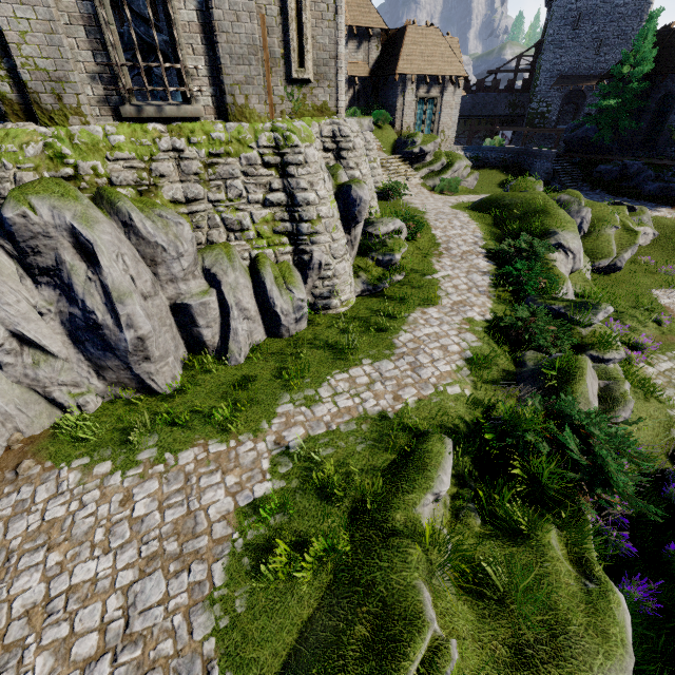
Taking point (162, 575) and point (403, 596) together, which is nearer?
point (403, 596)

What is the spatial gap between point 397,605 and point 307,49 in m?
14.2

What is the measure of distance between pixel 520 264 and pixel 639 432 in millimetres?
6463

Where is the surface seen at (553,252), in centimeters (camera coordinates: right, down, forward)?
(860, -338, 1345)

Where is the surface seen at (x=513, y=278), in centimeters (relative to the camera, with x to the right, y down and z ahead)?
(658, -219, 1265)

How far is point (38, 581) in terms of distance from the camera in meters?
5.05

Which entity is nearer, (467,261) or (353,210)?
(353,210)

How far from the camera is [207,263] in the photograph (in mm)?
8547

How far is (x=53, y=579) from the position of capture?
16.6ft

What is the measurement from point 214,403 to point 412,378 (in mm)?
4658

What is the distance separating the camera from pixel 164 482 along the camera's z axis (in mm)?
6086

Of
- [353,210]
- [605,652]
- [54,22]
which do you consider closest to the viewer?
[605,652]

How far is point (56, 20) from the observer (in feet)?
21.1

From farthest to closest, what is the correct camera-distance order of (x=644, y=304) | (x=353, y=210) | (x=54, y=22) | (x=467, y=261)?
(x=644, y=304)
(x=467, y=261)
(x=353, y=210)
(x=54, y=22)

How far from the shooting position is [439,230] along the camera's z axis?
15.7m

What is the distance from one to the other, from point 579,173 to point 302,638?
37003 millimetres

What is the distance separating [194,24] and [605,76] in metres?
40.4

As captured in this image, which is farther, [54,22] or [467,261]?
[467,261]

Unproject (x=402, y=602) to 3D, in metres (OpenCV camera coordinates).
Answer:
(0.80, 3.27, 4.16)

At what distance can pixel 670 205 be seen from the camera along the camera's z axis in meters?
22.9

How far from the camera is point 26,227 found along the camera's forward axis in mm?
6383

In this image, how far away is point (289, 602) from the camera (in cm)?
450

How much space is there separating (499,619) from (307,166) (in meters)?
9.79
